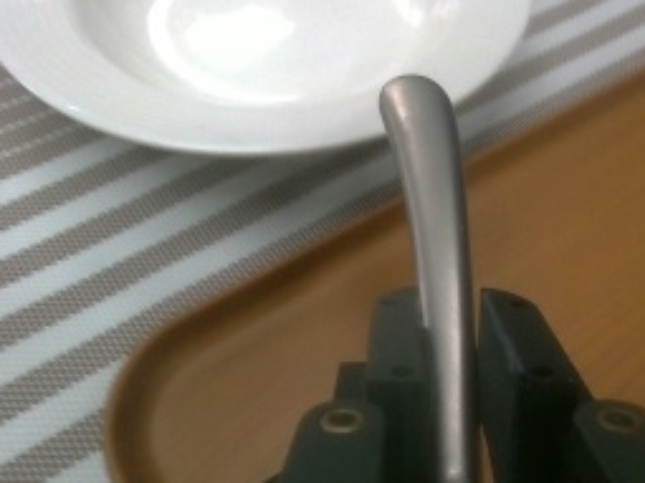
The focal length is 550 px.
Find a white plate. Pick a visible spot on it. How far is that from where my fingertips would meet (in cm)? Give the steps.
Where the fingertips would meet: pixel (444, 337), depth ≈ 11.4 cm
White plate: pixel (193, 74), depth ≈ 22.2 cm
Forward = object depth - fingertip depth = 22.2 - 11.4 = 10.8 cm
Right of the fingertips ≈ -9.2 cm
Down from the fingertips ≈ -10.0 cm
Distance = sqrt(forward^2 + right^2 + down^2) = sqrt(10.8^2 + (-9.2)^2 + (-10.0)^2) = 17.4 cm
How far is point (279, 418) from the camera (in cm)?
16.0
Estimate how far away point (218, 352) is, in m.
0.168
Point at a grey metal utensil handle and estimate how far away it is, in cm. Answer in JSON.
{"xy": [413, 104], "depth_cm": 10.3}
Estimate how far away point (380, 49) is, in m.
0.232
